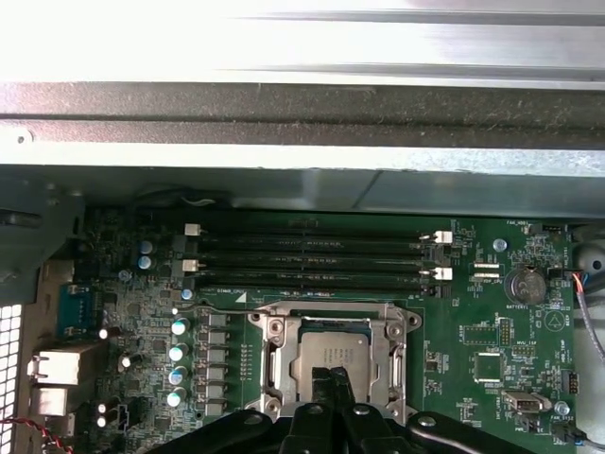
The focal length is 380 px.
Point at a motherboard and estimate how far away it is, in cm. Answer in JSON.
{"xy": [444, 314], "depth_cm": 22.3}
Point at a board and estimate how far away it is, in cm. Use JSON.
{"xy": [482, 344], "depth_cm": 22.1}
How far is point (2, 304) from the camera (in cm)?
17.9
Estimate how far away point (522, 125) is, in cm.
7.9
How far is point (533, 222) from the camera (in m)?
0.226
